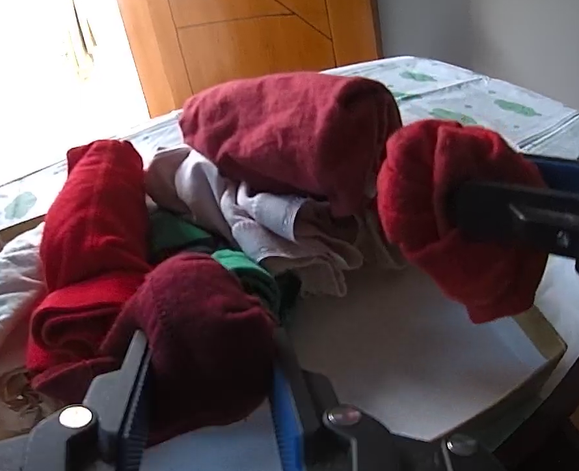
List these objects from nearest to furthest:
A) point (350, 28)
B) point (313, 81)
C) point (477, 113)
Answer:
point (313, 81)
point (477, 113)
point (350, 28)

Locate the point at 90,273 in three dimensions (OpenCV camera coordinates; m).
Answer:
(-0.086, 0.017, 0.159)

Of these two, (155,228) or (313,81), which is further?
(155,228)

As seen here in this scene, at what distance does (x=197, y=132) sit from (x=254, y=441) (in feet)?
0.550

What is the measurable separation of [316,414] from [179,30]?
4.094 ft

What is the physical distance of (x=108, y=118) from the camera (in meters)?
2.266

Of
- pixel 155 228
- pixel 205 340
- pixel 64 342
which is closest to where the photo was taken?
pixel 205 340

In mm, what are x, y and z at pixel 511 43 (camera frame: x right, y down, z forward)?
(498, -403, 704)

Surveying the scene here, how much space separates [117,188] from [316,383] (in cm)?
15.3

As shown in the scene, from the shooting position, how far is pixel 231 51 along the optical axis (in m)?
1.043

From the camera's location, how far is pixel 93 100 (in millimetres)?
2161

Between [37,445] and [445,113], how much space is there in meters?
0.475

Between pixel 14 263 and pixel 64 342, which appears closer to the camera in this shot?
pixel 64 342

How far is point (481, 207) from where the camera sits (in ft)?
0.364

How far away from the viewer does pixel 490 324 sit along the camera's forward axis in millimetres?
186

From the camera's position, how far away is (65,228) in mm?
166

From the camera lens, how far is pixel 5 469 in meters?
0.054

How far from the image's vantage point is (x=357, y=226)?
0.204 m

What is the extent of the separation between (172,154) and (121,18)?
133.0 cm

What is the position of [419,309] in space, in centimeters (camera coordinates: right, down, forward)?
(6.9, 3.7, 20.1)

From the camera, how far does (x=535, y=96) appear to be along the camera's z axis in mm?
474

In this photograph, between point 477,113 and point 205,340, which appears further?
point 477,113

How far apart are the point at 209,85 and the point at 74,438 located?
122.2cm
